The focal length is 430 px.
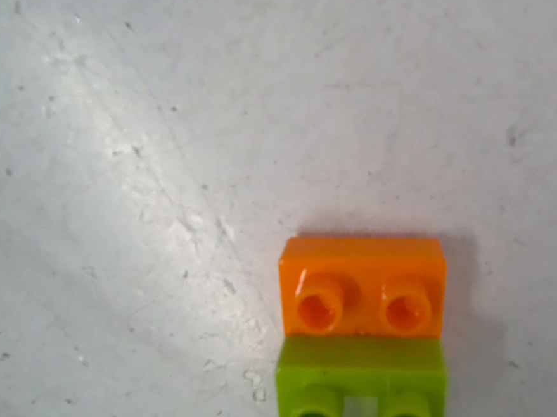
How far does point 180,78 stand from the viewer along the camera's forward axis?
0.09 meters

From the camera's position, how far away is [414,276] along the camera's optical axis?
75 millimetres

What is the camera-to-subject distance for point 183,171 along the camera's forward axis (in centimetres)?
9.3

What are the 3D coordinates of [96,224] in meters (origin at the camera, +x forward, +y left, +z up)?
(0.100, 0.037, -0.003)

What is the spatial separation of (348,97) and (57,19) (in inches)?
2.19

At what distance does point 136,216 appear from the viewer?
0.320 feet

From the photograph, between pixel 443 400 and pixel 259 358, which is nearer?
pixel 443 400

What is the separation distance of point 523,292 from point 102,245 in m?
0.09

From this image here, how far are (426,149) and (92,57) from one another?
0.216 ft

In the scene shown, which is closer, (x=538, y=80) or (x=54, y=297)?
(x=538, y=80)

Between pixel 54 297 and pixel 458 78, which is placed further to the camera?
pixel 54 297

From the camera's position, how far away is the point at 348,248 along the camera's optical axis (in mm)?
80

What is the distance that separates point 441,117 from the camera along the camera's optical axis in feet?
0.26

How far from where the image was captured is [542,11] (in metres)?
0.07

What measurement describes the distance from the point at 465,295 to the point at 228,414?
63mm

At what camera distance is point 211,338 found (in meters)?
0.10

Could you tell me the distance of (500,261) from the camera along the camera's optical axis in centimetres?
8.2

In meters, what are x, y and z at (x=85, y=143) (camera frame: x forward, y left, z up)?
(0.096, 0.037, 0.012)

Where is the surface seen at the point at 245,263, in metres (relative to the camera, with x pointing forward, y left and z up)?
(0.095, 0.006, -0.011)
